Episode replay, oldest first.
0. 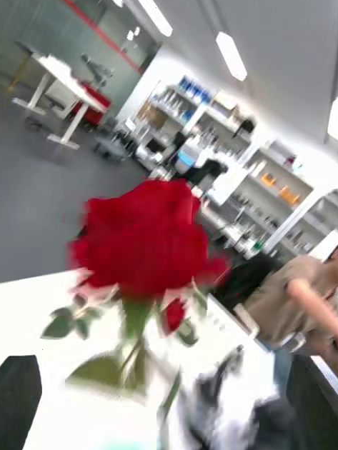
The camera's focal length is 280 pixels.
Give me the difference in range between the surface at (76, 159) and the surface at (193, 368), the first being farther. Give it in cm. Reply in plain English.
The front-to-back separation from the surface at (193, 368) back to the surface at (76, 159) is 350.4cm.
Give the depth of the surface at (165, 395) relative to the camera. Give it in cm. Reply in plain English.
The camera is separated from the surface at (165, 395) by 60.7cm.
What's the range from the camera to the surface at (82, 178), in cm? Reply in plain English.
From the viewpoint of this photo, the surface at (82, 178) is 373.6cm away.
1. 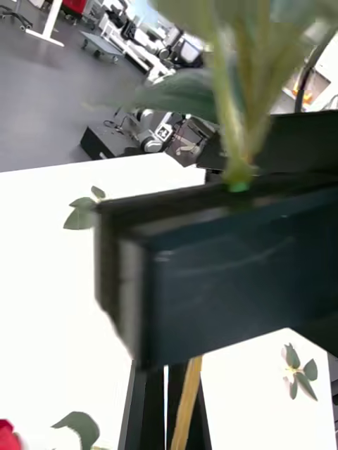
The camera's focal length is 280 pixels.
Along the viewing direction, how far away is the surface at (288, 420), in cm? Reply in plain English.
The camera sees the surface at (288, 420) at a depth of 44.8cm.
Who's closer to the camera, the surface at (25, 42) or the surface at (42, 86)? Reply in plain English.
When the surface at (25, 42) and the surface at (42, 86) are compared by distance to the camera, the closer is the surface at (42, 86).
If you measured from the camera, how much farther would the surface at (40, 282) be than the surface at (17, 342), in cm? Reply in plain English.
Relative to the surface at (17, 342), the surface at (40, 282) is further back by 6.6cm.
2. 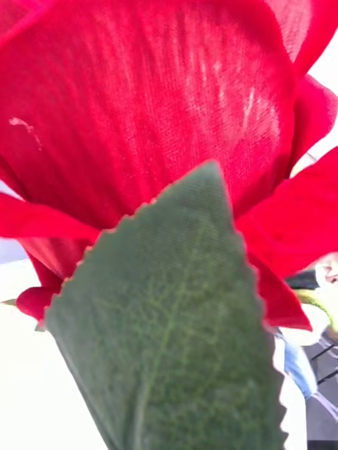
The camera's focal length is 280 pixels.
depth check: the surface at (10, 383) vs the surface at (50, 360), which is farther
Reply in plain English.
Measured from the camera, the farther of the surface at (10, 383) and the surface at (50, 360) is the surface at (50, 360).
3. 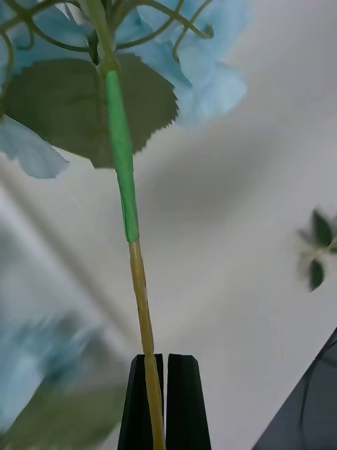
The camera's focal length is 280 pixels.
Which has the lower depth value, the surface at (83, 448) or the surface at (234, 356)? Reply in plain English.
Of the two, the surface at (83, 448) and the surface at (234, 356), the one nearest the camera is the surface at (83, 448).
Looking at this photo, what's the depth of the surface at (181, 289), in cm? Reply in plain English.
The depth of the surface at (181, 289) is 34.8cm.
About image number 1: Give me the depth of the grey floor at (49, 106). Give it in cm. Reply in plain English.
The depth at the grey floor at (49, 106) is 249.1cm.
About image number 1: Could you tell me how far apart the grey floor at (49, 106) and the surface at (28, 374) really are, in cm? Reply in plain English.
The surface at (28, 374) lies at a distance from the grey floor at (49, 106) of about 269.7cm.
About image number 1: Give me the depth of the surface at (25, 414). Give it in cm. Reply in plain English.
The estimated depth of the surface at (25, 414) from the camera is 26.0cm.
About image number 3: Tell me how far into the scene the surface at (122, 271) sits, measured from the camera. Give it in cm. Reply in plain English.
The surface at (122, 271) sits 33.2cm from the camera.
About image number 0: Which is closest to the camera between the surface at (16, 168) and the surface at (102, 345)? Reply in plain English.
Between the surface at (16, 168) and the surface at (102, 345), the one that comes first in depth is the surface at (102, 345).
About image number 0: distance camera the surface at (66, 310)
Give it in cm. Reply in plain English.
The surface at (66, 310) appears at a camera distance of 61.6cm.
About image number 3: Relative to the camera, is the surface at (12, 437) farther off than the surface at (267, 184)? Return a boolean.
false
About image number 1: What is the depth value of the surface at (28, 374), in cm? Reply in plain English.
In camera coordinates, the surface at (28, 374) has a depth of 28.4cm.
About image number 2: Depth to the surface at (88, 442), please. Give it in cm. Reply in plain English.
The range from the camera to the surface at (88, 442) is 39.0cm.
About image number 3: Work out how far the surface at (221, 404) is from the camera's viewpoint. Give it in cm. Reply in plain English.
The surface at (221, 404) appears at a camera distance of 35.2cm.
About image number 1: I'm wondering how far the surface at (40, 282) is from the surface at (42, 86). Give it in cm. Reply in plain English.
In the real scene, the surface at (42, 86) and the surface at (40, 282) are separated by 296.3cm, point to point.
